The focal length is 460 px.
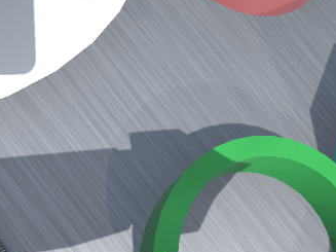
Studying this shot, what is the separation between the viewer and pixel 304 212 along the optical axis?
19.5 centimetres

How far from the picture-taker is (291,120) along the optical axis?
20.9 cm

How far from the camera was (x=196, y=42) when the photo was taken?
211 millimetres

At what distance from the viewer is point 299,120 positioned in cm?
21.0

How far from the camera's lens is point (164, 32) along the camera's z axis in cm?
20.8

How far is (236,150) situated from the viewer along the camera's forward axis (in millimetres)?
170

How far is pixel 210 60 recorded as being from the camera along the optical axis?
0.688 feet

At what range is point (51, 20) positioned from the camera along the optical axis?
0.602ft

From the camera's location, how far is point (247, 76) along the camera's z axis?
21.2 cm
